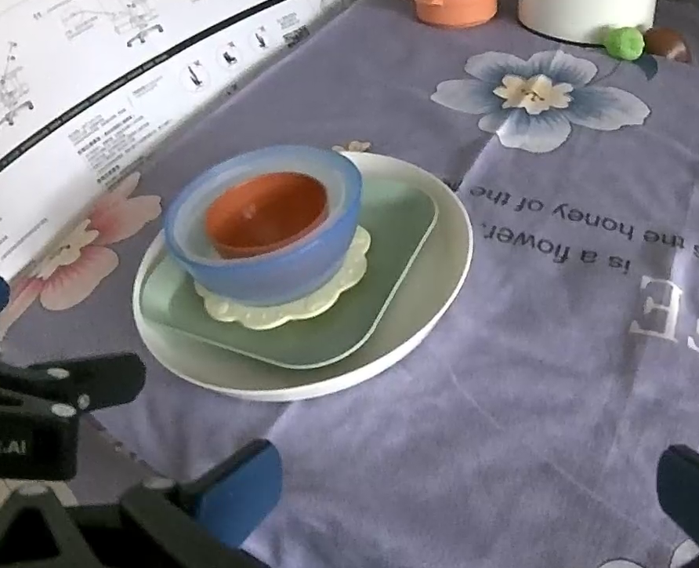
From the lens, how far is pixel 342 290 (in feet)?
0.968

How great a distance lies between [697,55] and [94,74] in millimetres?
578

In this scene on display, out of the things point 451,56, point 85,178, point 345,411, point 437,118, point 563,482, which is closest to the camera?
point 563,482

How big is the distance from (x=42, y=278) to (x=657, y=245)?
16.33 inches

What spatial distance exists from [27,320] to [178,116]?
0.826 feet

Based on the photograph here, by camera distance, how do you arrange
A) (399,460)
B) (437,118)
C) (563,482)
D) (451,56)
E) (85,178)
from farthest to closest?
(451,56), (85,178), (437,118), (399,460), (563,482)

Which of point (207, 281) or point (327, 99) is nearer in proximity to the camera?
point (207, 281)

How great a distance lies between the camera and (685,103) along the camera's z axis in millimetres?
406

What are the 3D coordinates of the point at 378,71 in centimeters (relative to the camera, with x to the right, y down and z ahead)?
(2.1, -19.1, 50.0)

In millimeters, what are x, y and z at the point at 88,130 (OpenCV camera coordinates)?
(-239, -135, 471)

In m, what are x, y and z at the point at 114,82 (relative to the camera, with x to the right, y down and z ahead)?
(-0.225, -0.184, 0.489)

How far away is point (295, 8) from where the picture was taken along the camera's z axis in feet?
2.063

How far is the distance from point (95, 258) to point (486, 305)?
0.888 feet

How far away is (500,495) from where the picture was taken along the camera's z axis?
0.715ft

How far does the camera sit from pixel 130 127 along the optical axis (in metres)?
0.496

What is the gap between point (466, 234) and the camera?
0.976 feet

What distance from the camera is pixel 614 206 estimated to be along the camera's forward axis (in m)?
0.329

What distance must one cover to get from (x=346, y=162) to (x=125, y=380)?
0.537ft

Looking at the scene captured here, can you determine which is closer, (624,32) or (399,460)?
(399,460)

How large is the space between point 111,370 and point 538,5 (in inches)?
20.21

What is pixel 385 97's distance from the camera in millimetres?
462

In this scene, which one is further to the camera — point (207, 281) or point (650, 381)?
point (207, 281)

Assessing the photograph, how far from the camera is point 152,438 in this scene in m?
0.266
